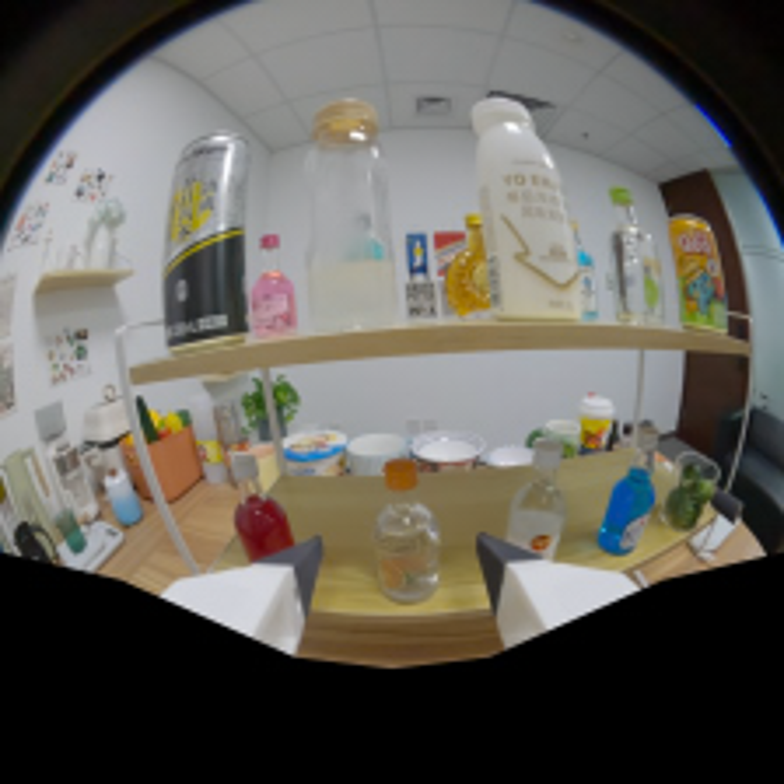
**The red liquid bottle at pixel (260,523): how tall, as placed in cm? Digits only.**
9.7

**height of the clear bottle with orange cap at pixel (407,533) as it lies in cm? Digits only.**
9.9

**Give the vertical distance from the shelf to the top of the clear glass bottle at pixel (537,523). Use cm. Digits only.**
9.8

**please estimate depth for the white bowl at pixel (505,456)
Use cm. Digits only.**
61.1

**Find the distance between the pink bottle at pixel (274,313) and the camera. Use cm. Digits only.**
24.3

